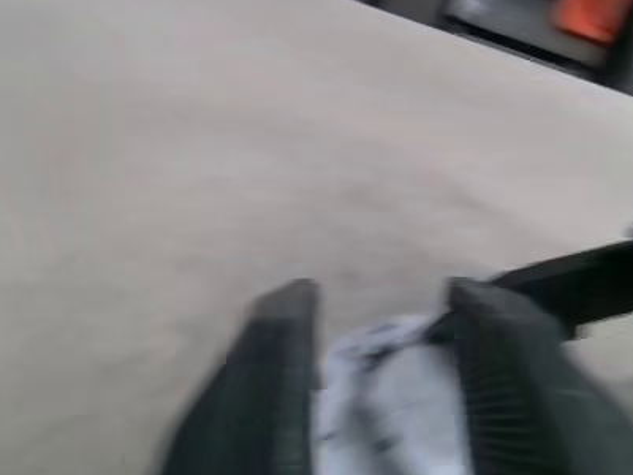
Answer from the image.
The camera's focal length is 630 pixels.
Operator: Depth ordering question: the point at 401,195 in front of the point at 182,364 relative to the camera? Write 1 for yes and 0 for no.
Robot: 0
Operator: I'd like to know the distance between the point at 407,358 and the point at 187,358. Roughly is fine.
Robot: approx 0.07 m
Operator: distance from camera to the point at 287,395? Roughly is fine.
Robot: Estimated at 0.07 m.
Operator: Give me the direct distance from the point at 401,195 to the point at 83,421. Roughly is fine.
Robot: About 0.18 m apart.
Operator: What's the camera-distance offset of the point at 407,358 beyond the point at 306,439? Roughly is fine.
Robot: Around 0.09 m deeper.
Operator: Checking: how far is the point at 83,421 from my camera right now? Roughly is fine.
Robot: Somewhere near 0.17 m.
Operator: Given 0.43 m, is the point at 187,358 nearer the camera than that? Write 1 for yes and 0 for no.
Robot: 1
